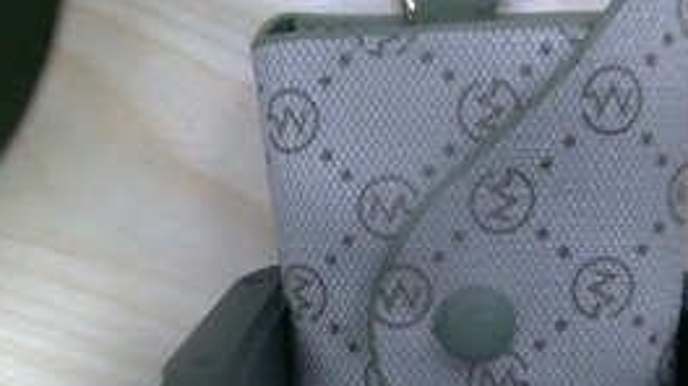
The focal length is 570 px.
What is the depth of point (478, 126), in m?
0.067
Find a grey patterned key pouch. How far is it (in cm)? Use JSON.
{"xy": [475, 131], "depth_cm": 6.7}
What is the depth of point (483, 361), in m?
0.070
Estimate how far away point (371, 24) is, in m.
0.092
